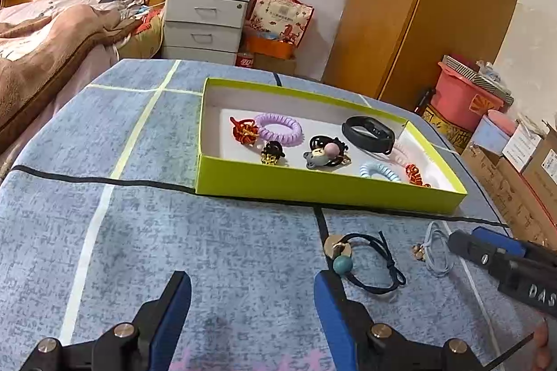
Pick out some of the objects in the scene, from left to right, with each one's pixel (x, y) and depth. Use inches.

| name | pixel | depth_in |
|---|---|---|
| yellow-green box | [225, 167] | 7.0 |
| red hair tie | [245, 131] | 9.4 |
| cardboard box | [261, 61] | 57.1 |
| purple coil hair tie | [295, 138] | 10.2 |
| light blue coil hair tie | [369, 169] | 10.0 |
| black fitness band | [380, 138] | 10.8 |
| black fitness band | [398, 279] | 6.9 |
| red hair tie | [412, 172] | 10.5 |
| pink plastic bucket | [462, 103] | 31.2 |

